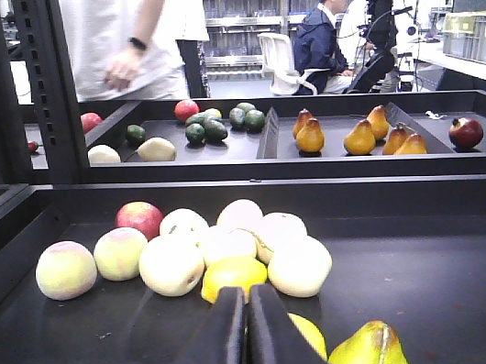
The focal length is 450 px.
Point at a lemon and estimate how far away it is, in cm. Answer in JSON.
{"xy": [237, 270], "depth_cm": 57.4}
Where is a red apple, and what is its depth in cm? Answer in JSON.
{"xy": [466, 132], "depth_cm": 113.2}
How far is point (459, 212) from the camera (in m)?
0.82
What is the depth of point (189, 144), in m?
1.31
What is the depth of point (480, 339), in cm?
52.2
